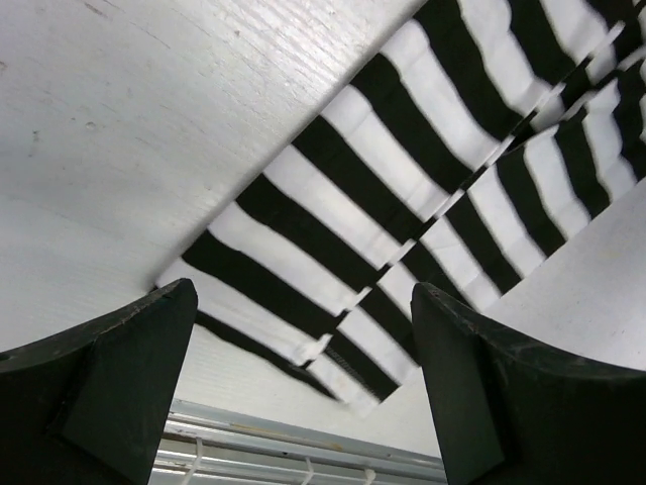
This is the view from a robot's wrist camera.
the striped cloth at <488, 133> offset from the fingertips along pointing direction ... 109 mm
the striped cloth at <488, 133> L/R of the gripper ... right
